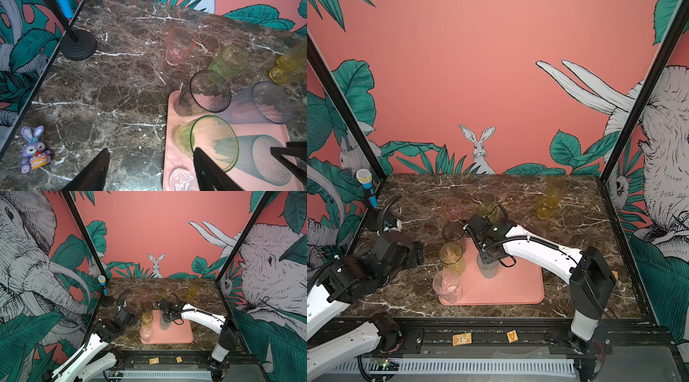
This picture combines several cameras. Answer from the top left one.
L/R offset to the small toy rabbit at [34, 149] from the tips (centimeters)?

left 26.1

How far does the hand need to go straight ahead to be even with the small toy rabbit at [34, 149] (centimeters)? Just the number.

10.6

